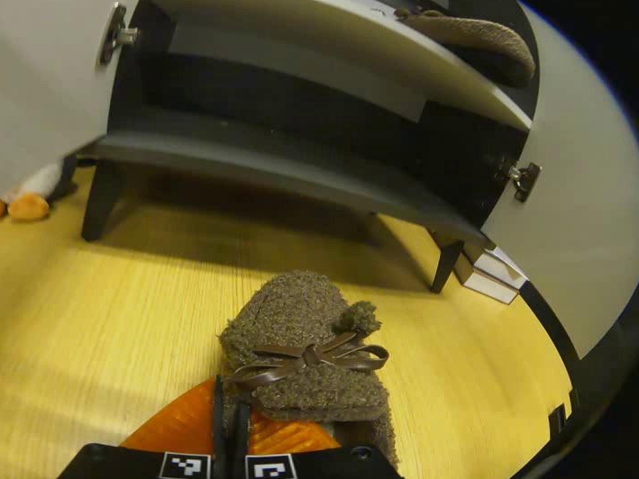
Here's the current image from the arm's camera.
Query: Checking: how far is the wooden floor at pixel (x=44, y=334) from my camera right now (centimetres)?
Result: 12.7
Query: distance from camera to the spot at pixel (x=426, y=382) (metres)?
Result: 0.242
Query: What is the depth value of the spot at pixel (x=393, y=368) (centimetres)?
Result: 24.4
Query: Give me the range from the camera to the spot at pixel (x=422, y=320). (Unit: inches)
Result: 12.9
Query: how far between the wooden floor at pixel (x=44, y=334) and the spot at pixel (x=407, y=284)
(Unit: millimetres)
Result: 411
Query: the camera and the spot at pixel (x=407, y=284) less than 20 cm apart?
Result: No
